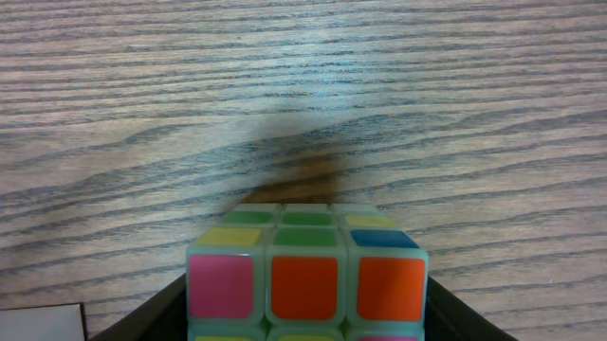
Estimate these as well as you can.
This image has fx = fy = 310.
**How would the gripper need to translate, in its own coordinates, for its tips to touch the colourful puzzle cube at column 389, row 263? Measure in centimetres.**
right: 2.0 cm, up: 2.3 cm, back: 1.8 cm

